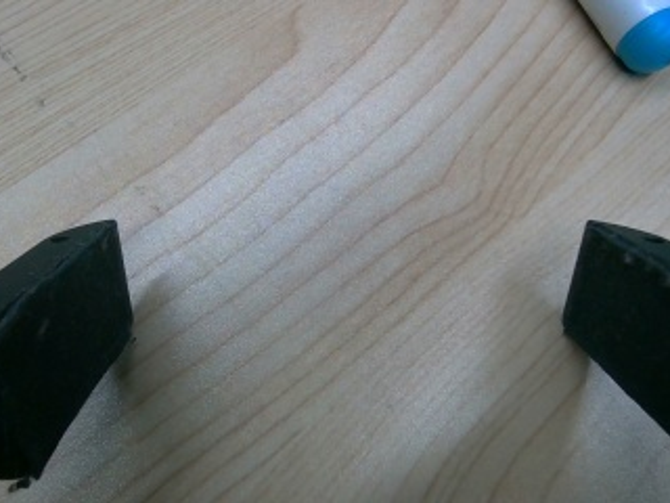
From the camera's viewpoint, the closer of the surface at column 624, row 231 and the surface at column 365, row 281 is the surface at column 624, row 231.
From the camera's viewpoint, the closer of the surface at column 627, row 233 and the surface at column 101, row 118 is the surface at column 627, row 233.
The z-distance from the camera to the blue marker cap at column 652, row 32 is 11.4 centimetres.
